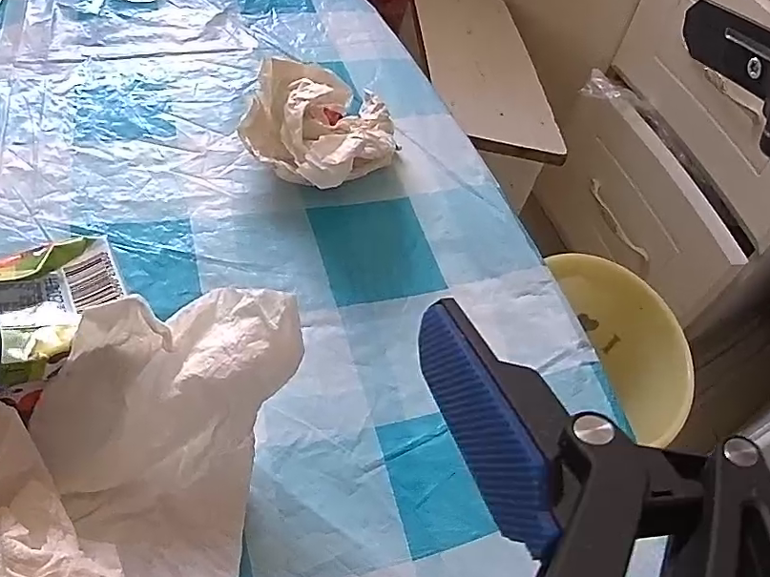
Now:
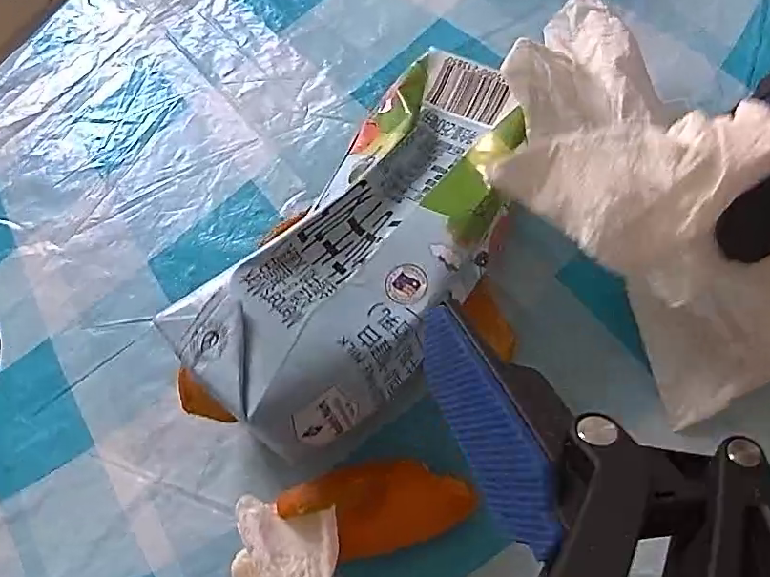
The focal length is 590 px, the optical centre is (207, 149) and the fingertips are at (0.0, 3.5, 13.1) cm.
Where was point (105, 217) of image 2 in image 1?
out of view
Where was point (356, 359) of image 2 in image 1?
out of view
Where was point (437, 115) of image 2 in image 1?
[59, 285]
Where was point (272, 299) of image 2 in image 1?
out of view
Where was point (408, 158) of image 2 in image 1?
[3, 298]
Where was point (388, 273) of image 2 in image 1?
out of view
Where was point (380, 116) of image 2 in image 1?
[30, 254]
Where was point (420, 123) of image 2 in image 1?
[38, 281]
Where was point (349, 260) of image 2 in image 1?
out of view
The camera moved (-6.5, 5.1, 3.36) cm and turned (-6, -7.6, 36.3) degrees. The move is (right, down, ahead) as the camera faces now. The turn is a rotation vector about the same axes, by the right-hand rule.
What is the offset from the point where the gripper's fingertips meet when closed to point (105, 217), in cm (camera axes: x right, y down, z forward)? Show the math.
Same point in image 1: out of view, so can't triangulate
Estimated depth ≈ 26.6 cm
Right of the camera = (x - centre x) * depth / focal length = (105 - 207) * 26.6 / 590 = -4.6 cm
Down from the camera = (y - centre y) * depth / focal length = (217 - 149) * 26.6 / 590 = 3.1 cm
Offset = (right, down, depth) - fingertips = (-4.6, 3.1, 26.6) - (0.0, 3.5, 13.1) = (-4.6, -0.4, 13.5) cm
Is that point where the fingertips would close? no
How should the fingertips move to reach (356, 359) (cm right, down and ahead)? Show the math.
Same point in image 1: out of view, so can't triangulate
Estimated depth ≈ 12.9 cm
Right of the camera ≈ 3.5 cm
Down from the camera ≈ 4.9 cm
Offset = (right, down, depth) - fingertips = (3.5, 4.9, 12.9) - (0.0, 3.5, 13.1) = (3.5, 1.4, -0.2) cm
Is that point where the fingertips would close? maybe
